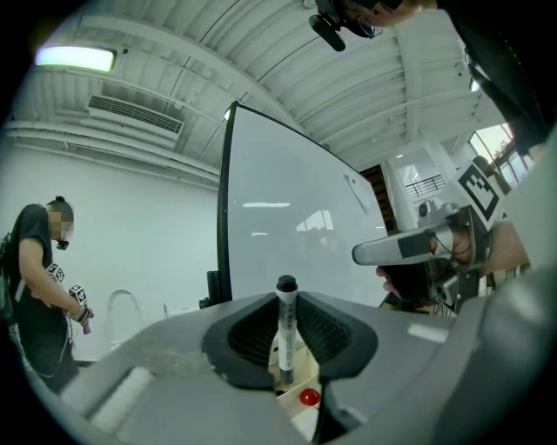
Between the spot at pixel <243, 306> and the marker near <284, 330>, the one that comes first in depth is the spot at pixel <243, 306>.
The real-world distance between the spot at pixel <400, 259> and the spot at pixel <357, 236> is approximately 18.5in.
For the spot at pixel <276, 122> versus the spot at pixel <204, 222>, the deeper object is the spot at pixel <204, 222>.
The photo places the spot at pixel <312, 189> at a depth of 17.0in.
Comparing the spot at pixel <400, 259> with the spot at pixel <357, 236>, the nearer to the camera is the spot at pixel <400, 259>.
